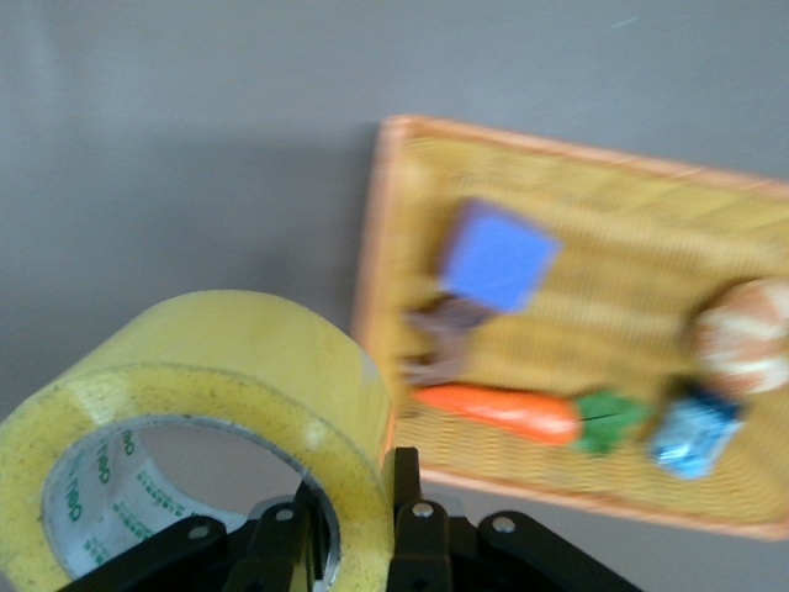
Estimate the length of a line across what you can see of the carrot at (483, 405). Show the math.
Physical size ≈ 15.3 cm
Edges: (415, 390), (581, 427)
Apparent size = √((581 - 415)² + (427 - 390)²) = 170 px
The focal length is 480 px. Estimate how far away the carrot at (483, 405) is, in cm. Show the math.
Depth = focal length × physical size / apparent size = 480 × 15.3 / 170 = 43.2 cm
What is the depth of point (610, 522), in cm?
48.9
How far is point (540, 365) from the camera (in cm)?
43.7
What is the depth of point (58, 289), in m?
0.446
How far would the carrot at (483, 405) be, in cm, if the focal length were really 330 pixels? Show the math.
Depth = focal length × physical size / apparent size = 330 × 15.3 / 170 = 29.7 cm
